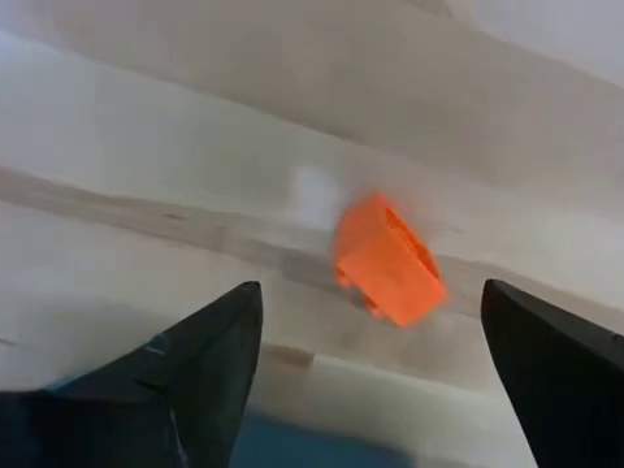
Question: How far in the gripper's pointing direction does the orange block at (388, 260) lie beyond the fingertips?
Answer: 0.019 m

